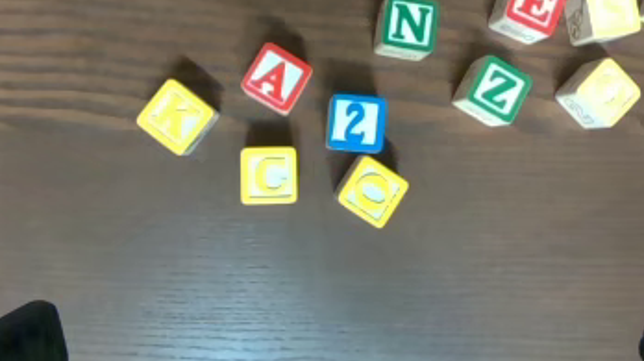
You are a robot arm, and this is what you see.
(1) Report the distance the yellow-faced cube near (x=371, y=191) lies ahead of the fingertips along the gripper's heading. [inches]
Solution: 8.2 in.
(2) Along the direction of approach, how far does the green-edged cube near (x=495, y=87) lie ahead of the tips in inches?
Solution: 9.5 in.
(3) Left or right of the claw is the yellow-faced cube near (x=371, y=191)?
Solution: Right.
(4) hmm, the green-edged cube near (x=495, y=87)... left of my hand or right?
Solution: Right.
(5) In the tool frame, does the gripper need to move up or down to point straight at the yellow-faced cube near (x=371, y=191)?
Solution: Down.
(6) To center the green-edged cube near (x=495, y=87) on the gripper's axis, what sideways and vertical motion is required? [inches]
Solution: Right by 3.2 in and down by 2.3 in.
